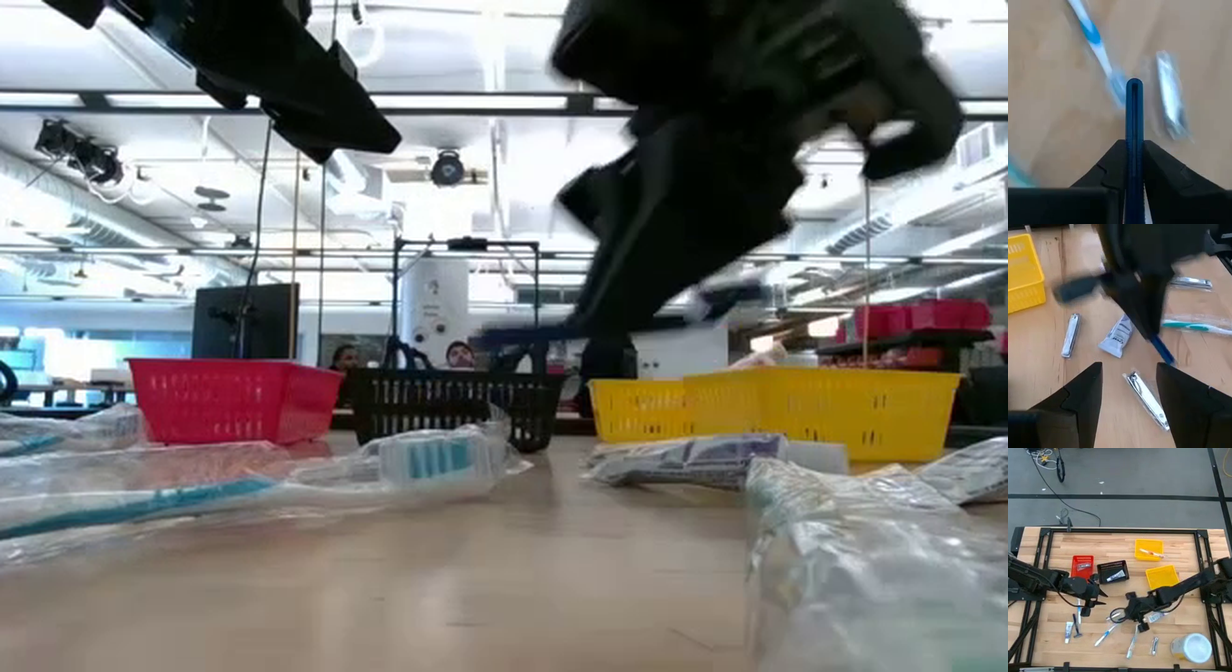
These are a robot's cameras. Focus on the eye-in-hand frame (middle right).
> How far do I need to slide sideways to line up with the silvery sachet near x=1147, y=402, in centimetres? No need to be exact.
3 cm right
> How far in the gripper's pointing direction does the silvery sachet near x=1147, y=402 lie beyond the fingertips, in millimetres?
Approximately 113 mm
